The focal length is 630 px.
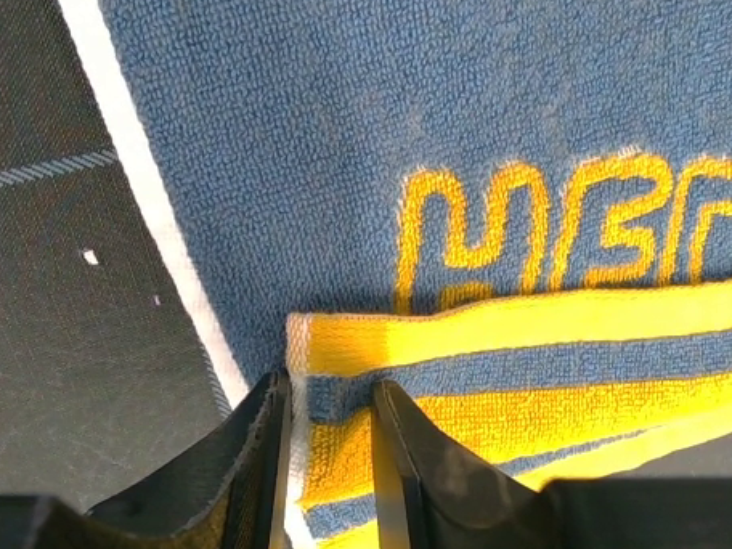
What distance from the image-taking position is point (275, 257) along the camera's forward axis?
139mm

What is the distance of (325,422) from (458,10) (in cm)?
9.6

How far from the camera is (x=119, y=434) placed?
0.508ft

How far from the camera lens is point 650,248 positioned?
0.524 feet

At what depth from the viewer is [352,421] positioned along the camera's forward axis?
0.510 ft

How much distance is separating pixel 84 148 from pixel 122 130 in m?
0.012

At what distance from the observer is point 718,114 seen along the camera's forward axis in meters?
0.150

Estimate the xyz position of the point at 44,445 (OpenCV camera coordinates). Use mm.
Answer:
(-80, 42, 150)

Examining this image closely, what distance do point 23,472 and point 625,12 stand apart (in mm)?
175

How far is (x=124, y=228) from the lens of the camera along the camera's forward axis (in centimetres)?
13.6

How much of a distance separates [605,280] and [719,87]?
0.050m

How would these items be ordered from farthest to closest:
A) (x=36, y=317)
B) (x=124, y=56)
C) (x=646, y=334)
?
1. (x=646, y=334)
2. (x=36, y=317)
3. (x=124, y=56)

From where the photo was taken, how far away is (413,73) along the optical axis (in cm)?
13.0

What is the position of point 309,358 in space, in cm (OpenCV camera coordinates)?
(-1.3, 2.0, 14.6)

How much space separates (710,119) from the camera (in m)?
0.150

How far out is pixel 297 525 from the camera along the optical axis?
0.172m

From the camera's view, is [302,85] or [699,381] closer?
[302,85]

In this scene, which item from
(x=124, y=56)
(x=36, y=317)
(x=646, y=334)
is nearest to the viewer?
(x=124, y=56)

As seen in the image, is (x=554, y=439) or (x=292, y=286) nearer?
(x=292, y=286)

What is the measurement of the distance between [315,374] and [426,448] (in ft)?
0.183

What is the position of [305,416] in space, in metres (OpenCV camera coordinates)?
(-0.015, 0.035, 0.152)

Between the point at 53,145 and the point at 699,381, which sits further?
the point at 699,381
